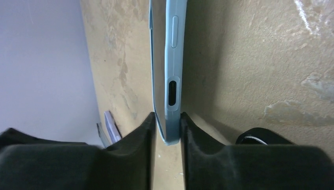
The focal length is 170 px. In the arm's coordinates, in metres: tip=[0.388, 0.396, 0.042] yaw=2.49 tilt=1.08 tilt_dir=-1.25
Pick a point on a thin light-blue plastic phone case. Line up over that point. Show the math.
Thin light-blue plastic phone case: pixel (172, 59)
Going straight down, the gripper lands at: (189, 108)
Offset right in the picture ≈ 0.019 m, after correcting for the viewing angle (in raw pixels, the point is left of the landing spot)
Offset up in the picture ≈ 0.051 m
Picture right, in the arm's axes = (cos(yaw), sin(yaw)) = (cos(2.49), sin(2.49)) = (-0.795, 0.606)
Picture up, in the arm's axes = (-sin(yaw), cos(yaw)) = (-0.606, -0.795)
Move = offset right × picture right + offset up × picture up = 0.019 × (-0.795, 0.606) + 0.051 × (-0.606, -0.795) = (-0.046, -0.029) m
Target = tip + move = (0.388, 0.396) + (-0.046, -0.029) = (0.342, 0.367) m
Distance to move = √((-0.046)² + (-0.029)²) = 0.054 m
Lined up before moving (within 0.02 m)? 0.054 ≥ 0.02, so no
